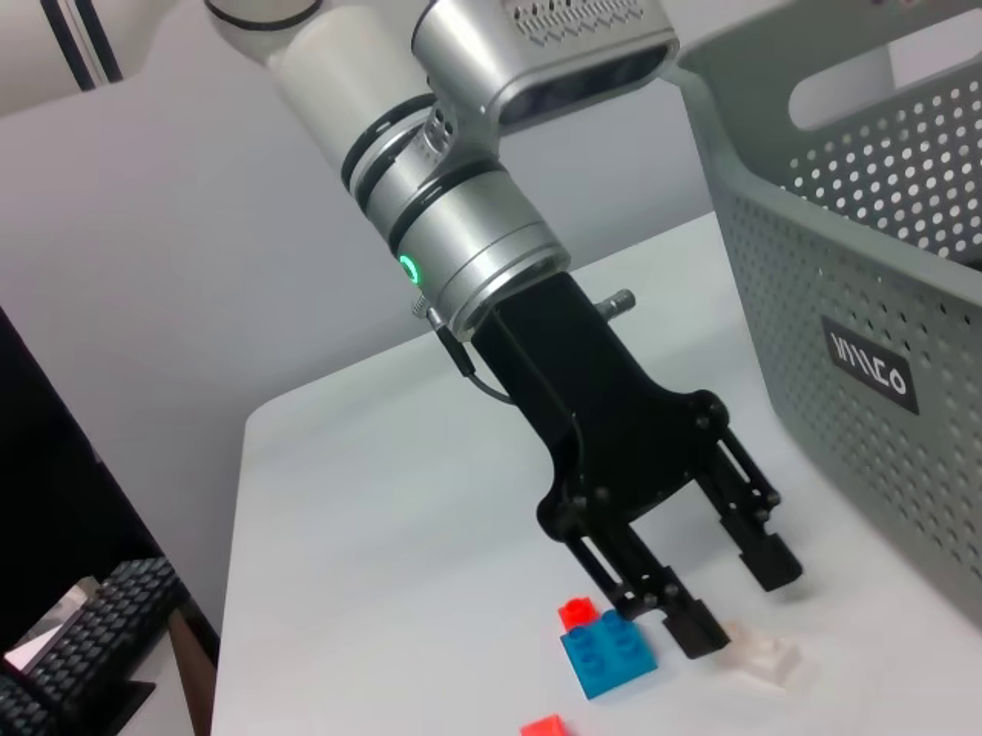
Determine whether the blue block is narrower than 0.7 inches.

no

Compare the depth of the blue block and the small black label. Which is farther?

the blue block

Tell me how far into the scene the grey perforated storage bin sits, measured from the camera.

13 inches

